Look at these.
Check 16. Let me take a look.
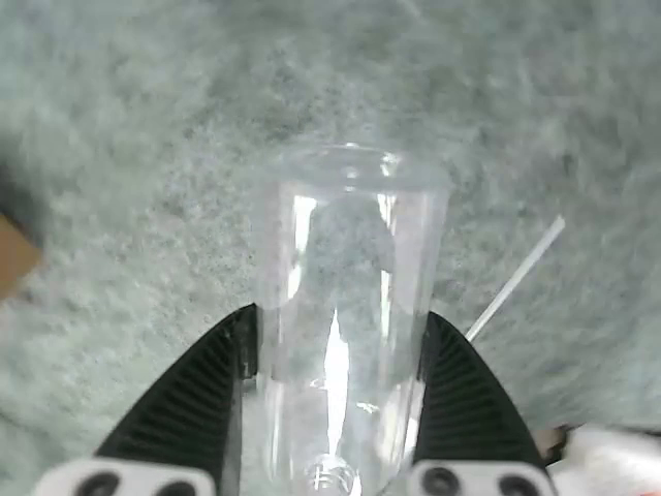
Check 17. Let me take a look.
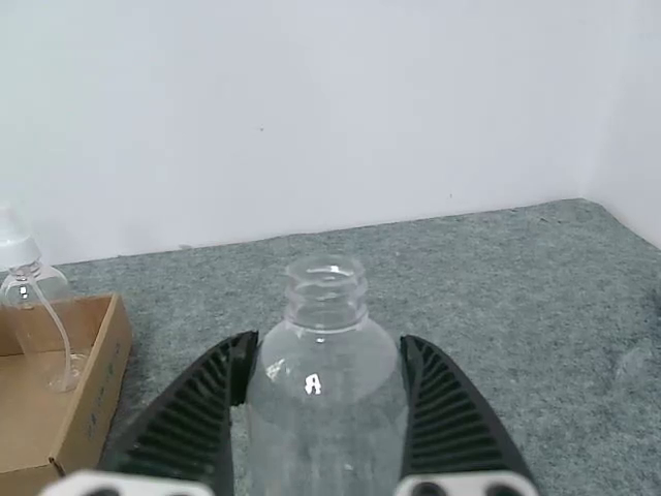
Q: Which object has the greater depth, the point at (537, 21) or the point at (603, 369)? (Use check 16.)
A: The point at (603, 369).
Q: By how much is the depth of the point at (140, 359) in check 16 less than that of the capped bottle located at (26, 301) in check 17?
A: 118 millimetres.
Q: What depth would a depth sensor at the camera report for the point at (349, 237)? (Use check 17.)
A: 537 millimetres.
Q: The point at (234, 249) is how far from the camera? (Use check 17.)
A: 519 millimetres.
